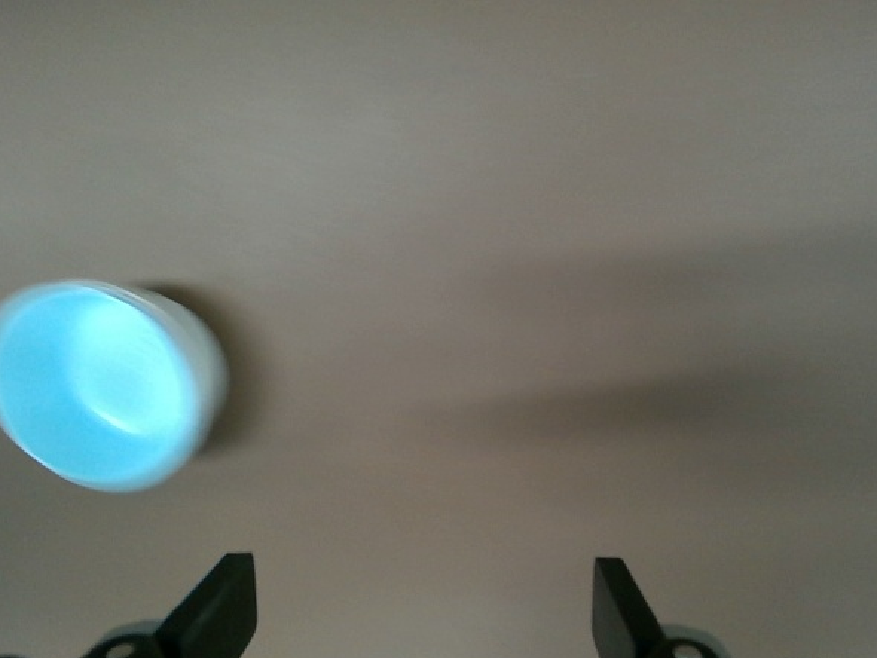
- Which way should the end effector shift to line up with the light blue round plastic bowl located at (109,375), left or right?
= left
- vertical offset, wrist-cam image, gripper line to the light blue round plastic bowl
I need it in cm. Round it. Number only. Count down as positive.
= -3
- Distance the end effector must still advance to draw even with the light blue round plastic bowl (cm)? Round it. Number only.
= 20
